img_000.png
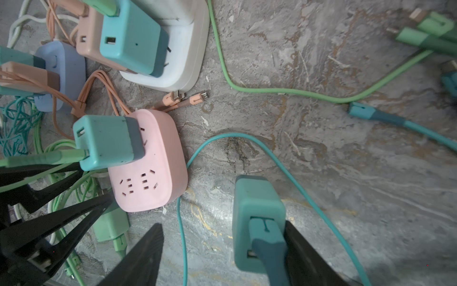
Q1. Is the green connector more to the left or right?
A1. left

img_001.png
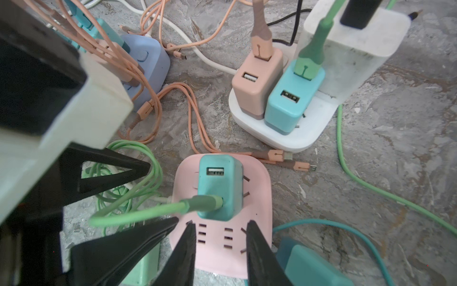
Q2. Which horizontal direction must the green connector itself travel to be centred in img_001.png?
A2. left

